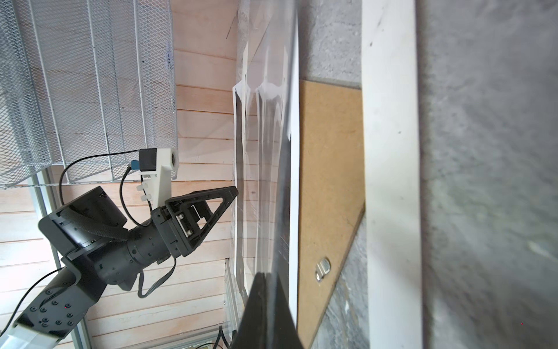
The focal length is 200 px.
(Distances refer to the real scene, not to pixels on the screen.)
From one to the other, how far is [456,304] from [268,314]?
0.206 feet

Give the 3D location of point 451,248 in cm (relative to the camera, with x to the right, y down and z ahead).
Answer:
(6.3, 2.5, 6.6)

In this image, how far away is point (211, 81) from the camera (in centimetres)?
49.4

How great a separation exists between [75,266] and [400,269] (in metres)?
0.345

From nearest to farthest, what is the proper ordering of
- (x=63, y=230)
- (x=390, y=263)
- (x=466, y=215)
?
(x=466, y=215), (x=390, y=263), (x=63, y=230)

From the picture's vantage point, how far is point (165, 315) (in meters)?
0.674

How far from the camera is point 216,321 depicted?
75.6 centimetres

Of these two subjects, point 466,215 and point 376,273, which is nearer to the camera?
point 466,215

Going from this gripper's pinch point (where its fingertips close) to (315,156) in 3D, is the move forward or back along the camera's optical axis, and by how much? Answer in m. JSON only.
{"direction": "forward", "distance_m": 0.044}

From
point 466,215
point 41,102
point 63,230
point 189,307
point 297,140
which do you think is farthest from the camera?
point 189,307

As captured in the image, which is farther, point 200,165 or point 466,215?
point 200,165

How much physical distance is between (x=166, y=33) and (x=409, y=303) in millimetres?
461

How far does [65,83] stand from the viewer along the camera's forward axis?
39.9 centimetres

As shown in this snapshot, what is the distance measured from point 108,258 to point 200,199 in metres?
0.143

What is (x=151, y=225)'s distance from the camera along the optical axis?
0.268 metres

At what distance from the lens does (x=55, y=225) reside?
0.778ft

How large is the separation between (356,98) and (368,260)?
78mm

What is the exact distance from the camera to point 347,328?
0.371 feet

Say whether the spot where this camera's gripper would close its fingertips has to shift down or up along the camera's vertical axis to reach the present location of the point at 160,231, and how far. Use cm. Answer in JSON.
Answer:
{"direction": "down", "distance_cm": 2.2}

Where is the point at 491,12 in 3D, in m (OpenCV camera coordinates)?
(0.065, -0.042, 0.056)

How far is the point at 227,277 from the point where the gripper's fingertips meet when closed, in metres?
0.628

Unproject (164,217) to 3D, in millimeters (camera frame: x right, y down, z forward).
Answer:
(-128, 55, 246)

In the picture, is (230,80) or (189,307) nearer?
(230,80)

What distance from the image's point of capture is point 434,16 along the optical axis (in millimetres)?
69

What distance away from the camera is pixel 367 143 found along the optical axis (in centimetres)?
9.5

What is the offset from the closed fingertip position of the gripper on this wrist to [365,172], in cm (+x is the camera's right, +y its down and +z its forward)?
(5.1, -5.0, 0.3)

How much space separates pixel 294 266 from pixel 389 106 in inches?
5.42
